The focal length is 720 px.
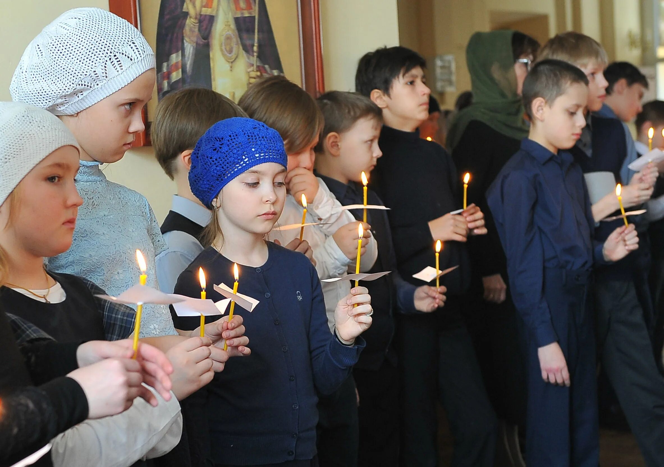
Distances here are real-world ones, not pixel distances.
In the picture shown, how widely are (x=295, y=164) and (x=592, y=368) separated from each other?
61.3 inches

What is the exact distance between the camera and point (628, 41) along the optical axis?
25.7ft

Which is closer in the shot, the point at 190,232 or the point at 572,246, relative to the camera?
the point at 190,232

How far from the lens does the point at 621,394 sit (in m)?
3.17

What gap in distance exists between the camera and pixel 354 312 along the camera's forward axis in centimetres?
180

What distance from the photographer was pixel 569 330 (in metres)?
2.96

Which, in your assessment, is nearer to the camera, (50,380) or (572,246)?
(50,380)

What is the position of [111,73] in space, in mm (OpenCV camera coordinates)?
(-523, -380, 1701)

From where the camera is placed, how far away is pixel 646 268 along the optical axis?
3.76m

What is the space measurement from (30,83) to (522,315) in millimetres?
2099

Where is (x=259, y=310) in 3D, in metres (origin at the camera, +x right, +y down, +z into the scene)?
(-0.19, 0.21, 1.93)

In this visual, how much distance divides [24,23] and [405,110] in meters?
1.60

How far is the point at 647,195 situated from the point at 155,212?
83.5 inches

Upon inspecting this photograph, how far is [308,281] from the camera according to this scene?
2.01 metres

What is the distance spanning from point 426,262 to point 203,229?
3.85 ft

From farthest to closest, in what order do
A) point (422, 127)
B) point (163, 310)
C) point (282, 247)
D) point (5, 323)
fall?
point (422, 127), point (282, 247), point (163, 310), point (5, 323)

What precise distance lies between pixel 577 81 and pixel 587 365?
1229 millimetres

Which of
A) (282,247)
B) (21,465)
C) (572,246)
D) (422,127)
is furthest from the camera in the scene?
(422,127)

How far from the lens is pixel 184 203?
220cm

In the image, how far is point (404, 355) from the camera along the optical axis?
9.82 ft

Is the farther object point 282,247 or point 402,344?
point 402,344

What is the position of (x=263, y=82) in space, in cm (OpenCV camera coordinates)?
(-25, -55, 260)

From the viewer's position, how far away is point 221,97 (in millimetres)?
2289
